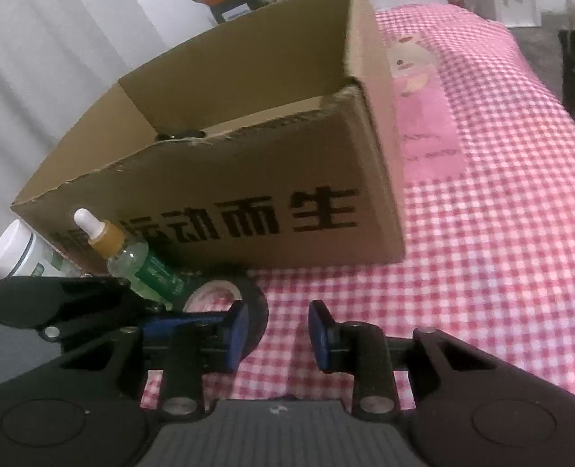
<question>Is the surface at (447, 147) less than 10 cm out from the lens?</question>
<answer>Nope</answer>
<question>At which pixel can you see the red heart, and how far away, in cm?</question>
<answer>I don't see any red heart in this image.</answer>
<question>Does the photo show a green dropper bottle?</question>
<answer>Yep</answer>
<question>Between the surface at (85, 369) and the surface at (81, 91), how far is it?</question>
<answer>About 138 cm apart.</answer>
